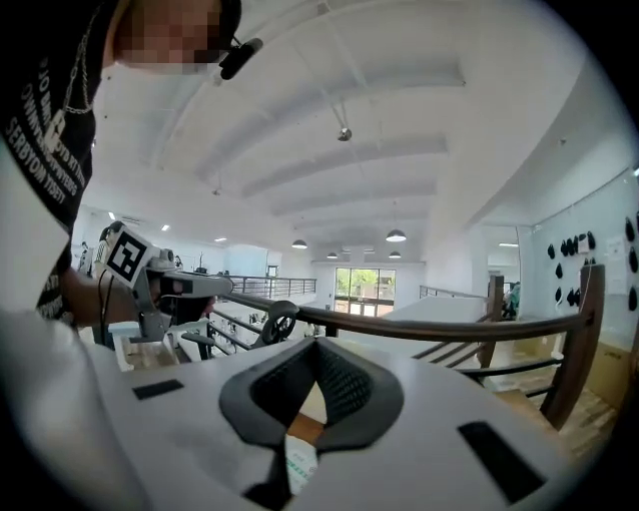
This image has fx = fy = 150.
> How far does the surface at column 317, row 127 lie from the point of view of this shot (centimetres)? Leave out the unit.
218
> What's the range from the camera to the surface at column 392, row 165 (centimetres)? Leave out the unit.
290
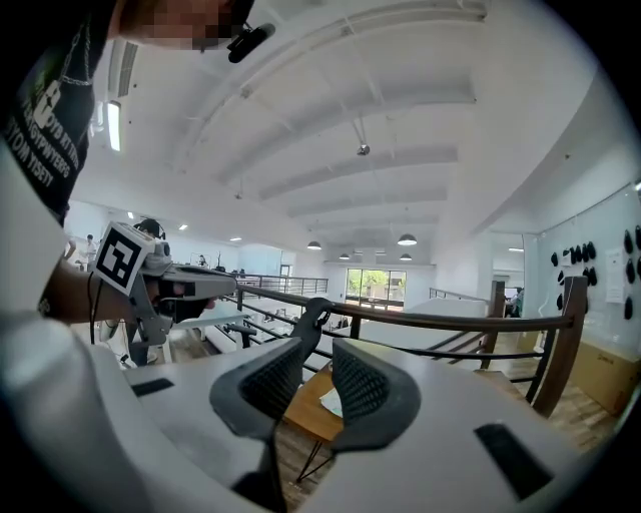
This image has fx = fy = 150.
> How far does the surface at column 327, row 210 lie from the point of view of this shot (centimetres)? Leave out the unit.
489
> What's the range from the camera to the surface at column 328, row 333 (centimetres)? Leave out the unit.
104
